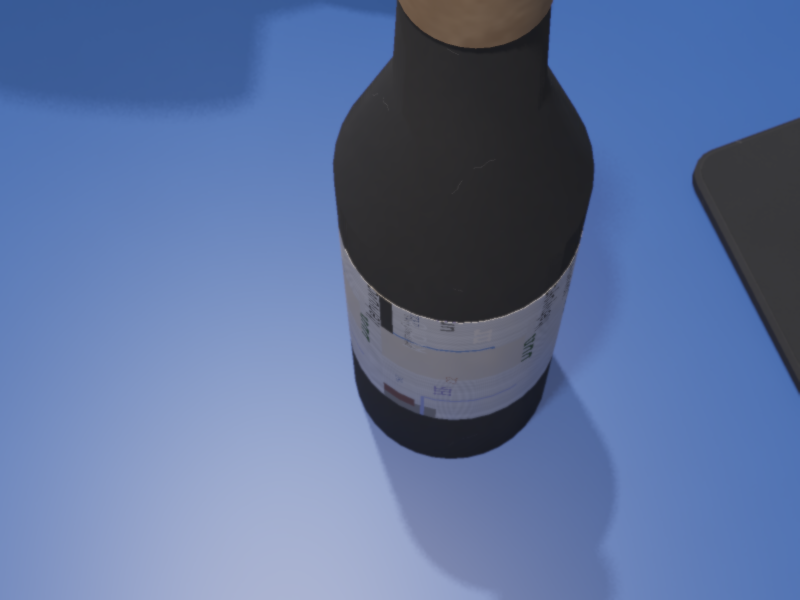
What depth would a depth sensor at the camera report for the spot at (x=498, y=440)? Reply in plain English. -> Depth: 47 cm.
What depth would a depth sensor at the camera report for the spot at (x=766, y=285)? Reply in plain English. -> Depth: 49 cm.
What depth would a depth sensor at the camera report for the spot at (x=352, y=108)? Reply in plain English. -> Depth: 36 cm.
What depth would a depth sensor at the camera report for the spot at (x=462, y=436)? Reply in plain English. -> Depth: 45 cm.
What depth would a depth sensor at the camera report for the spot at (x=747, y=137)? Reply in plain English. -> Depth: 51 cm.
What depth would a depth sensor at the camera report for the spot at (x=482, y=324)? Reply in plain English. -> Depth: 37 cm.
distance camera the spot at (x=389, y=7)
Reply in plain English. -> Around 54 cm.
